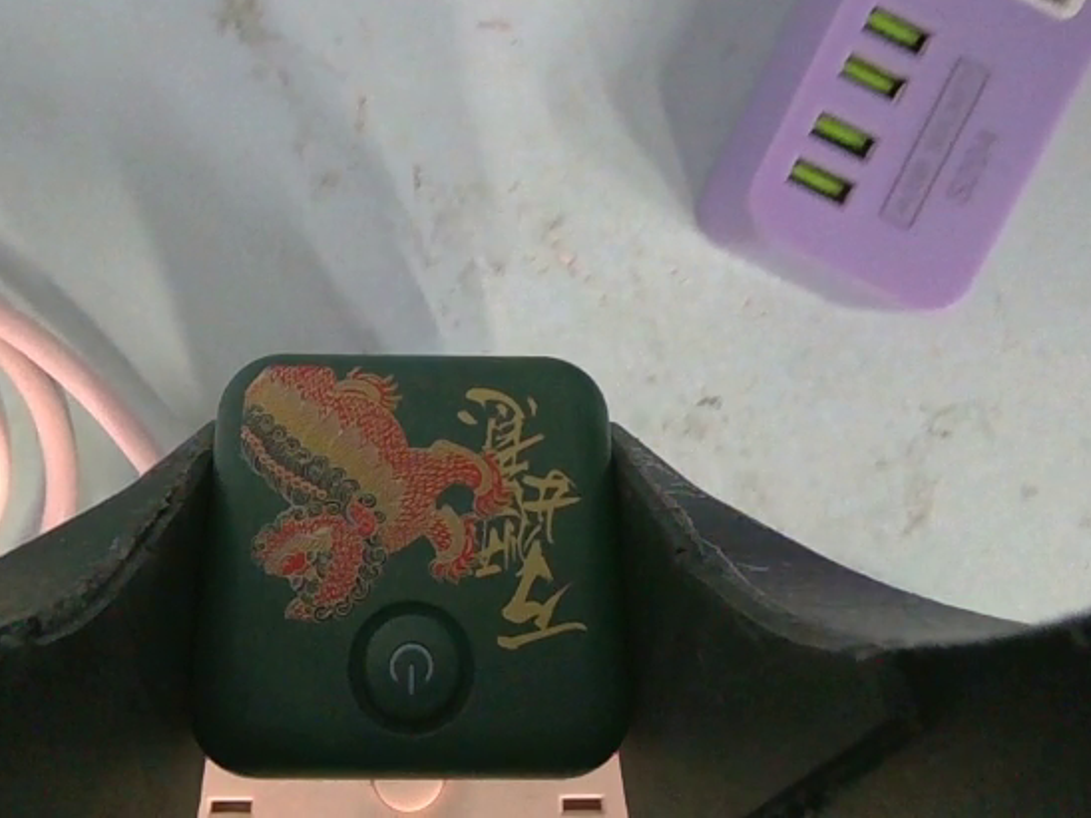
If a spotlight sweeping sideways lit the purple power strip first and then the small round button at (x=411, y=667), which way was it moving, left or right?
left

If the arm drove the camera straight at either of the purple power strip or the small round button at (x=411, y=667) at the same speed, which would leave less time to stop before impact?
the small round button

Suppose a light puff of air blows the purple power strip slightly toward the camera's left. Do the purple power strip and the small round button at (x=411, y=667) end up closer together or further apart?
closer together

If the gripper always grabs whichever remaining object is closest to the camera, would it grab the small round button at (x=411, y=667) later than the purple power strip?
no

